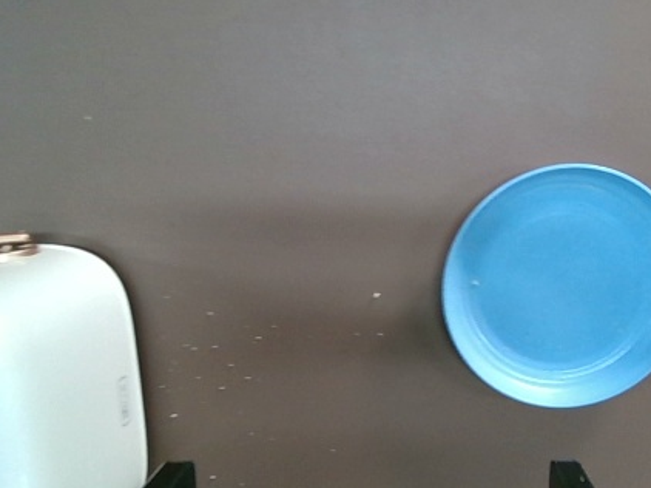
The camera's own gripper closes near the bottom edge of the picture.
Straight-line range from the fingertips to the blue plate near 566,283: 0.35 m.
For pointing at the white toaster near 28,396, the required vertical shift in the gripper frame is down.
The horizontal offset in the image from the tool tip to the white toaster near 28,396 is 0.21 m to the left.
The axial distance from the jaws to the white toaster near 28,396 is 0.17 m.
